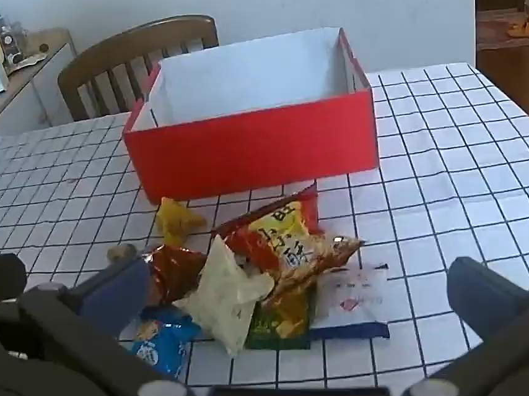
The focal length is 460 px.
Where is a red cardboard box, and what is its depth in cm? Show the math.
Position in the image: (277, 109)
Edges: (123, 136), (371, 94)
Apparent size = √((371 - 123)² + (136 - 94)²) = 252 px
True size ≈ 27.5 cm
Depth = focal length × true size / apparent size = 460 × 27.5 / 252 = 50.2 cm
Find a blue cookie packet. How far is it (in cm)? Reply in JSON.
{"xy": [163, 333], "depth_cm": 34.5}
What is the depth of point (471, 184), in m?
0.49
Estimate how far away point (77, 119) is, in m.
1.09
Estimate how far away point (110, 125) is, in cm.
75.6
